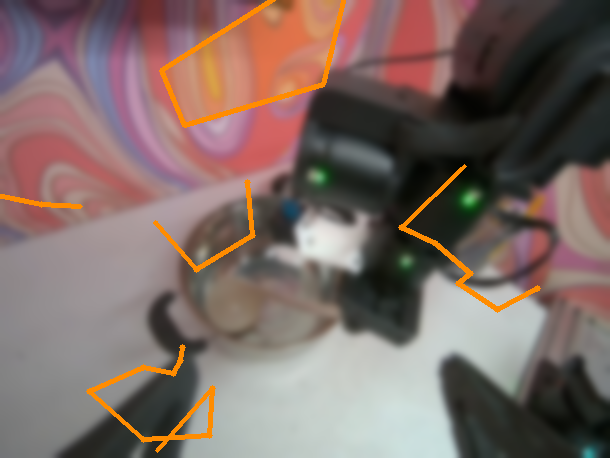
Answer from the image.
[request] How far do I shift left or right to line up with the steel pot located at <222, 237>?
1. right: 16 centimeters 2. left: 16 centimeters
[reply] 2.
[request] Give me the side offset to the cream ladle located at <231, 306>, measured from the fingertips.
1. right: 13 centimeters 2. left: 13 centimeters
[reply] 2.
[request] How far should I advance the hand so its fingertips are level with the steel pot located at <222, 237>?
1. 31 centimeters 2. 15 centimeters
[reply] 1.
